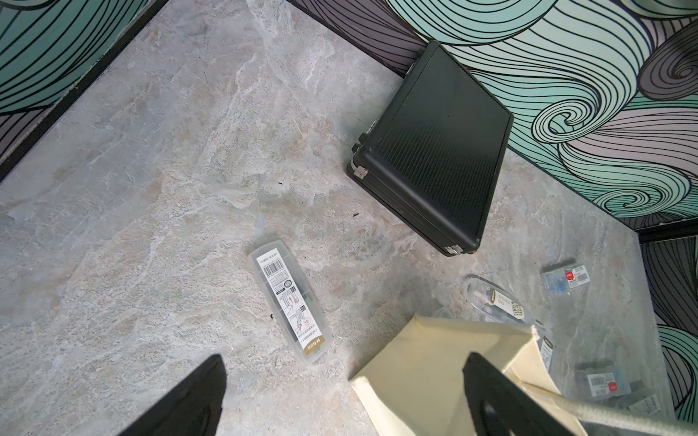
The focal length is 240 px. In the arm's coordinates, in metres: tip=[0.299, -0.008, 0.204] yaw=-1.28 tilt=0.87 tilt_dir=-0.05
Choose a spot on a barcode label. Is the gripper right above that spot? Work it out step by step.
Barcode label: at (275, 265)
Spot straight below the gripper: (278, 330)
Error right in the image ≈ -0.011 m
Error up in the image ≈ 0.064 m
Image right, in the arm's axes = (cos(yaw), sin(yaw)) = (cos(-1.28), sin(-1.28)) = (0.287, -0.958)
Image up, in the arm's axes = (-sin(yaw), cos(yaw)) = (0.958, 0.287)
Move = error right * image right + error up * image up = -0.011 * (0.287, -0.958) + 0.064 * (0.958, 0.287) = (0.058, 0.029) m
New position = tip + move = (0.299, -0.008) + (0.058, 0.029) = (0.357, 0.021) m
Length of the move = sqrt(0.058^2 + 0.029^2) = 0.065 m
Lined up (within 0.02 m)? 0.065 >= 0.02, so no
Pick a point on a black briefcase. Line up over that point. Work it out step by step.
Black briefcase: at (425, 162)
Spot straight below the gripper: (278, 330)
Error right in the image ≈ 0.179 m
Error up in the image ≈ 0.203 m
Image right, in the arm's axes = (cos(yaw), sin(yaw)) = (cos(-1.28), sin(-1.28)) = (0.287, -0.958)
Image up, in the arm's axes = (-sin(yaw), cos(yaw)) = (0.958, 0.287)
Move = error right * image right + error up * image up = 0.179 * (0.287, -0.958) + 0.203 * (0.958, 0.287) = (0.246, -0.113) m
New position = tip + move = (0.299, -0.008) + (0.246, -0.113) = (0.545, -0.121) m
Length of the move = sqrt(0.246^2 + (-0.113)^2) = 0.271 m
Lined up before the move (within 0.02 m)? 0.271 >= 0.02, so no
